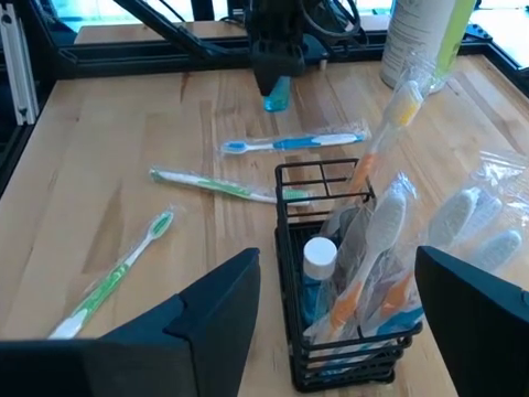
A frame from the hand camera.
### How much left-right adjustment before the fingers are lined up with the small blue bottle seen at [277, 99]?
a) left by 5.7 cm b) right by 5.7 cm
a

### Distance of the white cap seen at [319, 249] from the lens?
a) 46.5 cm b) 24.3 cm
b

### How far must you still advance to be level with the blue toothbrush?
a) 131.7 cm b) 35.9 cm c) 18.7 cm d) 68.7 cm
b

### How far away along the pointing direction is the small blue bottle seen at [277, 99] from the gripper fingertips?
a) 41.8 cm b) 91.3 cm c) 19.1 cm
a

### What side-to-side motion aligns the claw with the white cap seen at [319, 249]?
Left by 0.5 cm

### The gripper needs to line up with the blue toothbrush; what side-to-side move does that take?
a) left by 3.8 cm b) right by 3.8 cm
a

